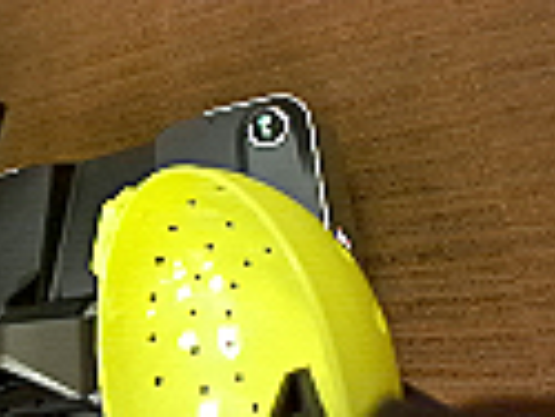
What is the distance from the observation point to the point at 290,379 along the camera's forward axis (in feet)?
0.393

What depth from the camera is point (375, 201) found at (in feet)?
2.431

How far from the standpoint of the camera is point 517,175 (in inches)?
26.91

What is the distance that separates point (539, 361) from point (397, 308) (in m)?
0.226

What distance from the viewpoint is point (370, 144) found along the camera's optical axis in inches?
29.87

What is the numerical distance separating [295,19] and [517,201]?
56.4 cm

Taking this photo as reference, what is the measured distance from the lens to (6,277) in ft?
1.943

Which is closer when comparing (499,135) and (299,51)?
(499,135)

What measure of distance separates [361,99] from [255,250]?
65.6 centimetres

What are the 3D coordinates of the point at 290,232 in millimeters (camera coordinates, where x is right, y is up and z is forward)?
(5, -9, 146)

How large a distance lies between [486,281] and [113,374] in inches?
25.28

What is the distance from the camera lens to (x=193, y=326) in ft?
0.644

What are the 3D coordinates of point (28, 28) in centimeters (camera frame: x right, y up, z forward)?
(-69.2, 50.2, 111.7)

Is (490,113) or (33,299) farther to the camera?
(490,113)

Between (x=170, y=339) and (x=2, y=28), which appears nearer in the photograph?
(x=170, y=339)

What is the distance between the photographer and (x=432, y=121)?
28.77 inches

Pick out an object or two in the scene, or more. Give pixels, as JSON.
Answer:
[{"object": "yellow-green bowl", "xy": [228, 299]}]

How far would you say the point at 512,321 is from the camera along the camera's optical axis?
2.134ft
